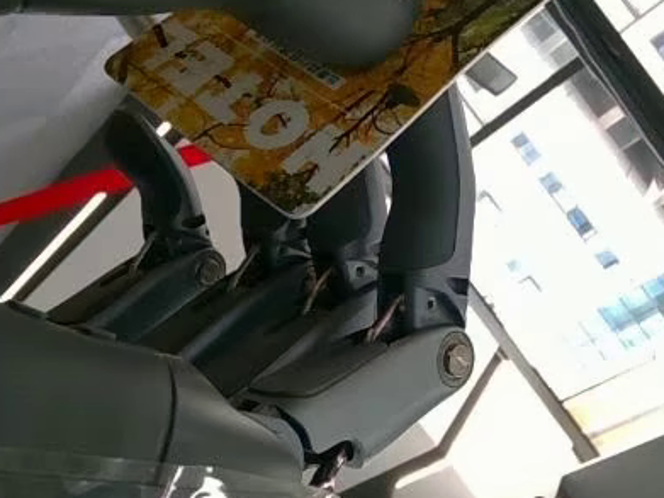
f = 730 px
A string stretched from the spot at (21, 158) to the spot at (641, 94) would measure 2.75 m.
A string stretched from the spot at (63, 85) to the spot at (542, 495) would measure 2.85 m.
A string stretched from the spot at (615, 24) to the spot at (591, 53) would measure 0.18 m.
The depth of the spot at (641, 94) is 3.23 m.
